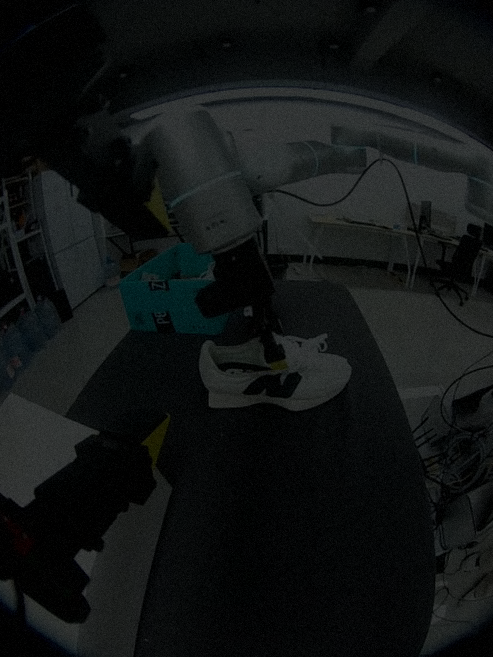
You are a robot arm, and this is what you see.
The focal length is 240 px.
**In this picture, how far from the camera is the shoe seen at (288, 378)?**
Approximately 40.5 centimeters.

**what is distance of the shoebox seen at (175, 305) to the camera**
Approximately 59.4 centimeters.

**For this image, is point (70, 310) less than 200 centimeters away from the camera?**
No.

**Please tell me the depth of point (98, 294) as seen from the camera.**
Approximately 290.0 centimeters.

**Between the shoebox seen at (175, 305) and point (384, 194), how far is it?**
Approximately 340.3 centimeters.

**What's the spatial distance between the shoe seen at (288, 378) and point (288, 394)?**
Approximately 2.9 centimeters.

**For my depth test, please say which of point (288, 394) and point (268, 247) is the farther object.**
Point (268, 247).

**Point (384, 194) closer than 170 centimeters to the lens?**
No.

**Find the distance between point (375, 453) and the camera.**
Approximately 31.6 centimeters.

